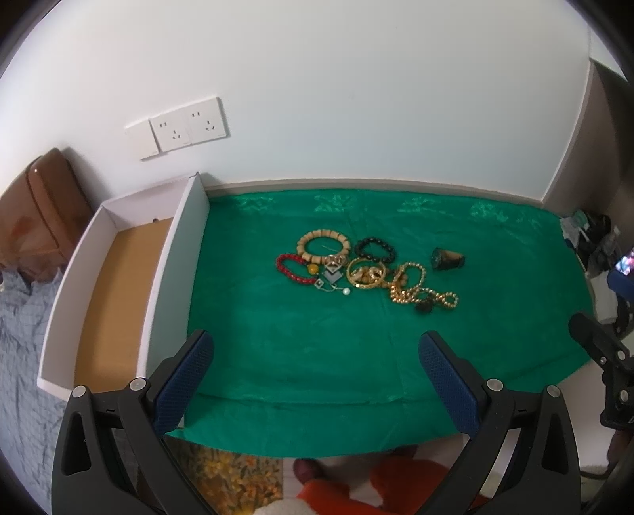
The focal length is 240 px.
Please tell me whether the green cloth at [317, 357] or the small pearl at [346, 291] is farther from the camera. small pearl
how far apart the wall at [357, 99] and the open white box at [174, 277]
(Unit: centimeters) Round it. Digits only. 44
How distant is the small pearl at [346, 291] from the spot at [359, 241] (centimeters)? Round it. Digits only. 11
